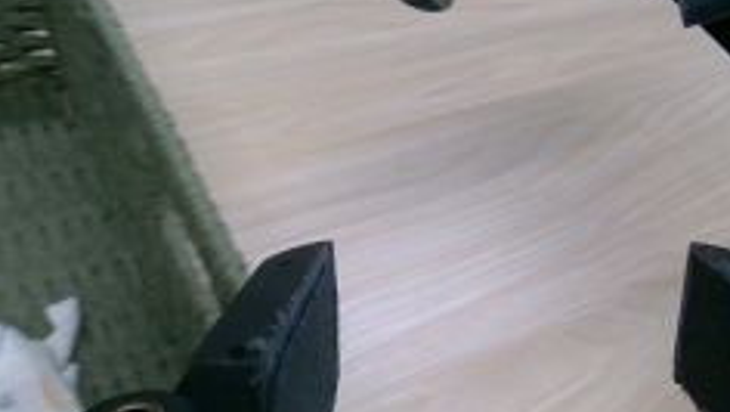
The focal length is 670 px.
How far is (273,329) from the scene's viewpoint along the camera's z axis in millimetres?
76

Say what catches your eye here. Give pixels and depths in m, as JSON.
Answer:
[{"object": "basket wall", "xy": [146, 156], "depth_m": 0.217}]

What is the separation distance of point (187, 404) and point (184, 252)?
16.4 cm

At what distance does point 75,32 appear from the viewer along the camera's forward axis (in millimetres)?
266

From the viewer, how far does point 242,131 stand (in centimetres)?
36.6

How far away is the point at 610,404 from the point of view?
0.311 metres

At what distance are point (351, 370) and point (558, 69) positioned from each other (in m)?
0.285

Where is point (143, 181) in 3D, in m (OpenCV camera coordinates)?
(-0.073, -0.008, 0.237)

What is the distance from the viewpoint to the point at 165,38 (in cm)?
39.7

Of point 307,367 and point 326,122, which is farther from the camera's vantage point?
point 326,122

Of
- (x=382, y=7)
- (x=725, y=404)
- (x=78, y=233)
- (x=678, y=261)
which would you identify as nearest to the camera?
(x=725, y=404)

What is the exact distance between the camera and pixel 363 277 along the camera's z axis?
32.6cm

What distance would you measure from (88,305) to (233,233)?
0.071m

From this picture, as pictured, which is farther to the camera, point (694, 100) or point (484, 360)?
point (694, 100)

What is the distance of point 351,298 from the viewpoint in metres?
0.317

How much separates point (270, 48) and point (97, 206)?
0.151 m

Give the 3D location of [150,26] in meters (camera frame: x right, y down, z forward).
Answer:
(-0.118, -0.099, 0.400)

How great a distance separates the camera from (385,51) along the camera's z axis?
437mm
